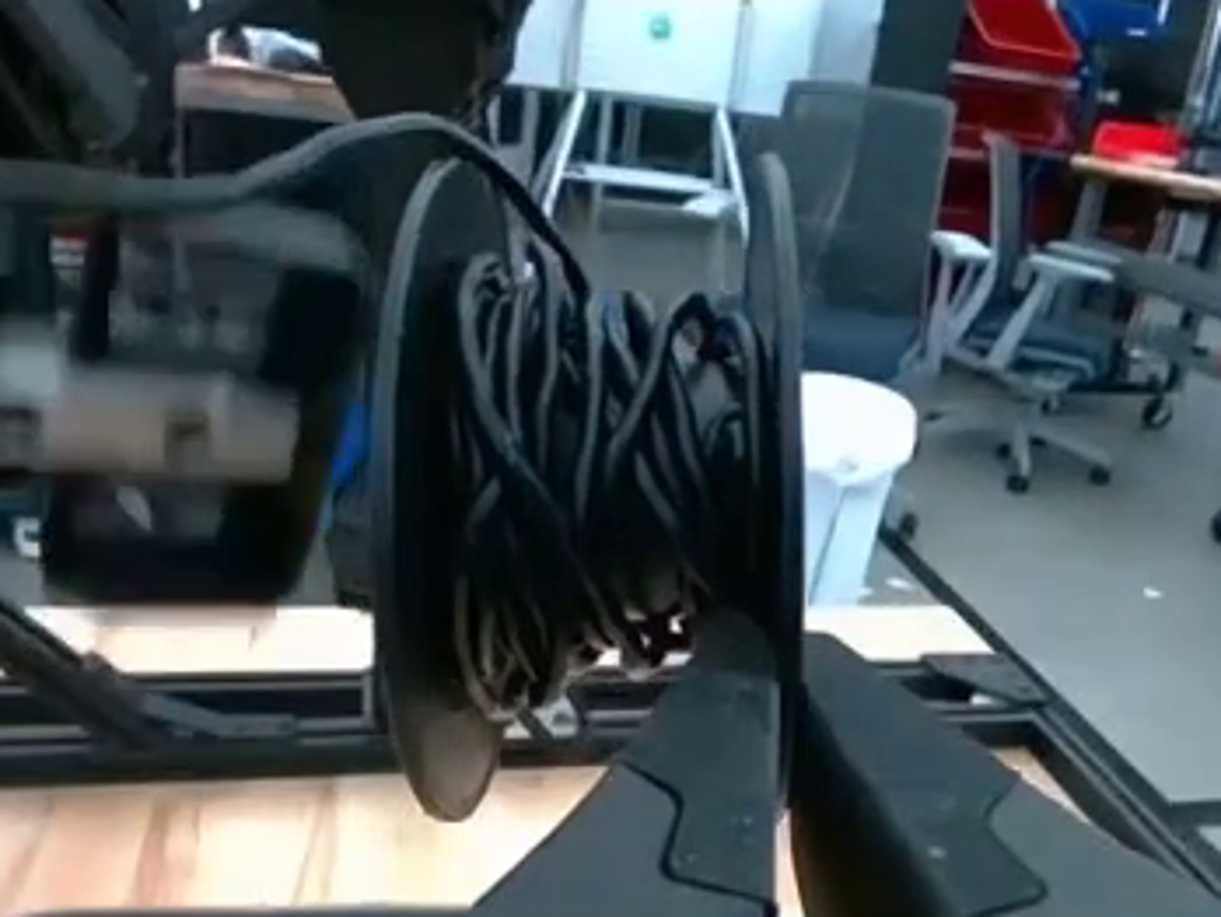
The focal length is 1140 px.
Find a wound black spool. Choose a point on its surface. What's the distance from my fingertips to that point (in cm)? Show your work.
Where the fingertips would meet: at (783, 670), depth ≈ 10.9 cm
Wound black spool: at (586, 418), depth ≈ 11.8 cm
Forward = object depth − fingertip depth = 11.8 − 10.9 = 0.9 cm
Right of the fingertips ≈ -2.0 cm
Down from the fingertips ≈ -2.5 cm
Straight-line distance = √(forward² + right² + down²) = √(0.9² + (-2.0)² + (-2.5)²) = 3.3 cm
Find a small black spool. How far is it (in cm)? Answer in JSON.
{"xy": [425, 495], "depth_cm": 11.6}
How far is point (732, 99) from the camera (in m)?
4.505
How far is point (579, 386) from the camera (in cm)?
11.9
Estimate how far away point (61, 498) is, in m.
0.152
